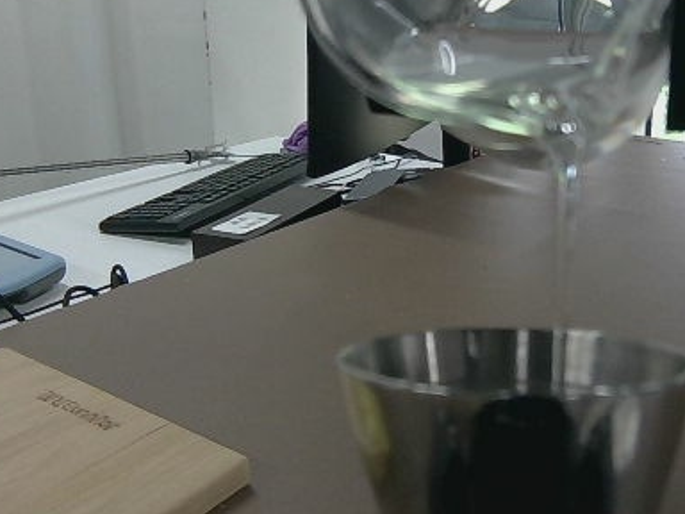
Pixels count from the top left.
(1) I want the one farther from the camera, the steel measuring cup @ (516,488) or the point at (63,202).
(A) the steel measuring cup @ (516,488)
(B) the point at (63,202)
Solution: (B) the point at (63,202)
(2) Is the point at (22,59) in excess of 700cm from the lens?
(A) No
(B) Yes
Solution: (A) No
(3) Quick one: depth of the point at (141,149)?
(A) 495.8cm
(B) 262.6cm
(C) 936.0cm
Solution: (B) 262.6cm
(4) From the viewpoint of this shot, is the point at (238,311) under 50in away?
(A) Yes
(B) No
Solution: (A) Yes
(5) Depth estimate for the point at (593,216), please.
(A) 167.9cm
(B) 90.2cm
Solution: (B) 90.2cm
